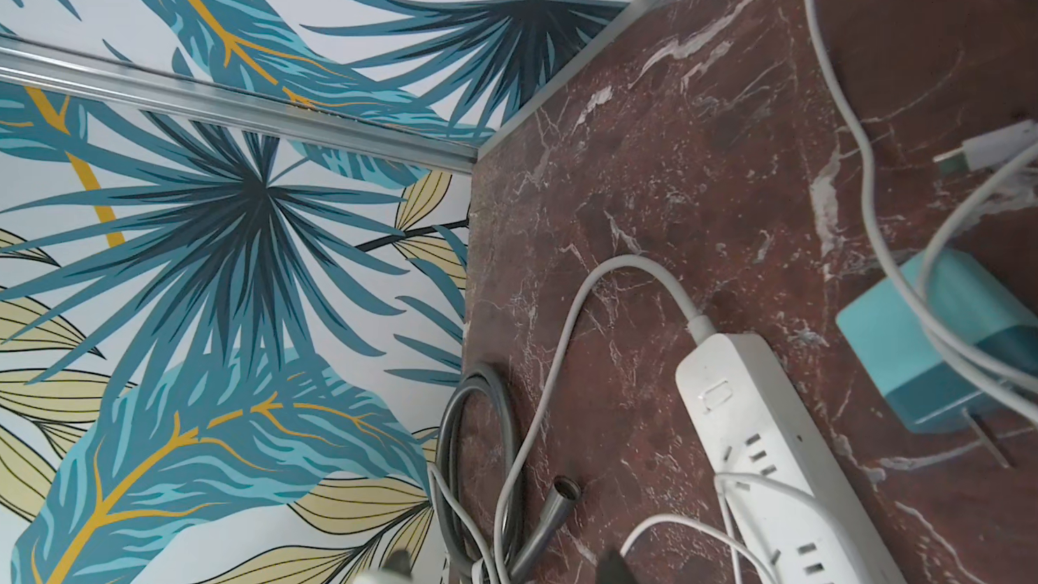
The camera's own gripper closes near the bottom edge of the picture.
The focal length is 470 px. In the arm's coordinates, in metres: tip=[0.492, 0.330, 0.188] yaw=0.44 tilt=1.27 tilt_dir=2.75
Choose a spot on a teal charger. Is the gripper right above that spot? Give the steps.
Teal charger: pixel (932, 399)
Spot straight below the gripper: (950, 536)
Error right in the picture: about 0.017 m, after correcting for the viewing angle (in raw pixels, the point is left of the landing spot)
Error up in the picture: about 0.039 m
Picture right, in the arm's axes = (cos(yaw), sin(yaw)) = (cos(0.44), sin(0.44)) = (0.905, 0.426)
Picture up, in the arm's axes = (-sin(yaw), cos(yaw)) = (-0.426, 0.905)
Move = error right * picture right + error up * picture up = 0.017 * (0.905, 0.426) + 0.039 * (-0.426, 0.905) = (-0.001, 0.043) m
Target = tip + move = (0.492, 0.330) + (-0.001, 0.043) = (0.491, 0.373) m
Length of the move = sqrt((-0.001)^2 + 0.043^2) = 0.043 m
Lined up (within 0.02 m)? 0.043 >= 0.02, so no
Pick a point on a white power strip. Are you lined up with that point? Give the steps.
White power strip: pixel (760, 436)
Spot straight below the gripper: (950, 536)
Error right in the picture: about -0.046 m
Error up in the picture: about 0.033 m
Picture right, in the arm's axes = (cos(yaw), sin(yaw)) = (cos(0.44), sin(0.44)) = (0.905, 0.426)
Picture up, in the arm's axes = (-sin(yaw), cos(yaw)) = (-0.426, 0.905)
Move = error right * picture right + error up * picture up = -0.046 * (0.905, 0.426) + 0.033 * (-0.426, 0.905) = (-0.056, 0.010) m
Target = tip + move = (0.492, 0.330) + (-0.056, 0.010) = (0.436, 0.340) m
Length of the move = sqrt((-0.056)^2 + 0.010^2) = 0.057 m
Lined up (within 0.02 m)? 0.057 >= 0.02, so no
